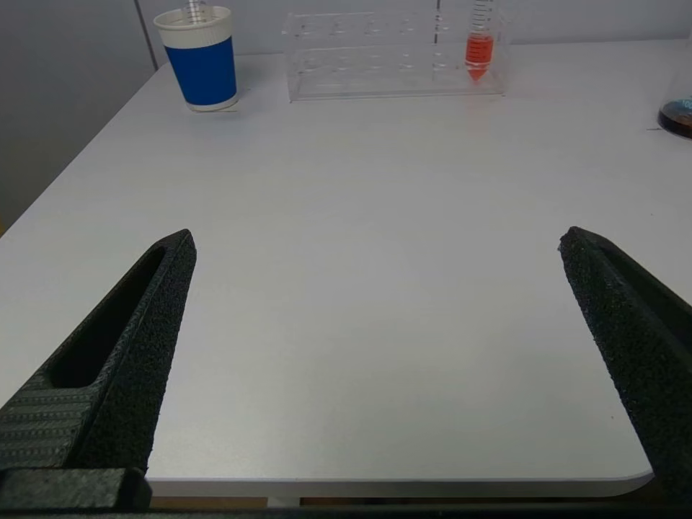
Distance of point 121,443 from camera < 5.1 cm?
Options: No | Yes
No
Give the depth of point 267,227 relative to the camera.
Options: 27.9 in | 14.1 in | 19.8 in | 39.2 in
14.1 in
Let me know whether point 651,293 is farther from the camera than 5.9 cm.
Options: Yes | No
Yes
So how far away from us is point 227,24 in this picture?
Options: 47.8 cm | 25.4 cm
47.8 cm
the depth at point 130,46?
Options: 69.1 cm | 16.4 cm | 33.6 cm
69.1 cm
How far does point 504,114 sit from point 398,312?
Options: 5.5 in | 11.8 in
11.8 in
